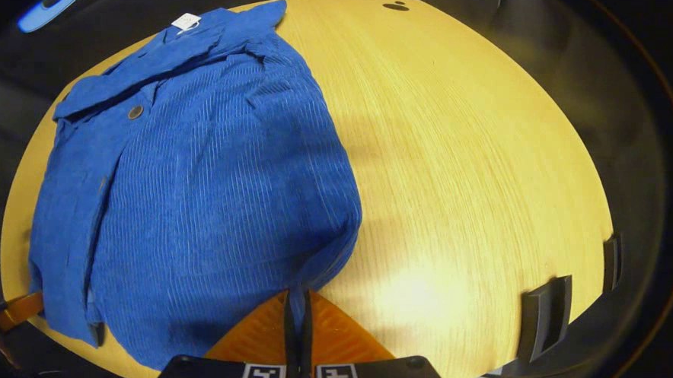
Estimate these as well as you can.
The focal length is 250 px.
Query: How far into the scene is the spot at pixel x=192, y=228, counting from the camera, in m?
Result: 0.141 metres
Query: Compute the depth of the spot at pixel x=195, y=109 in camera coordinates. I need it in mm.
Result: 193 millimetres
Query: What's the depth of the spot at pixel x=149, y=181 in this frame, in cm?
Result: 15.1 centimetres
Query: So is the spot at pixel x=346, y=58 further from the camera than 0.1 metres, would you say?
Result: yes
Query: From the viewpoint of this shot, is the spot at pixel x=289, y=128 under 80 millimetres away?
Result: no
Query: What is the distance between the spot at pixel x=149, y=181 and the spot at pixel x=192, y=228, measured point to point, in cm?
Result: 6.4 centimetres
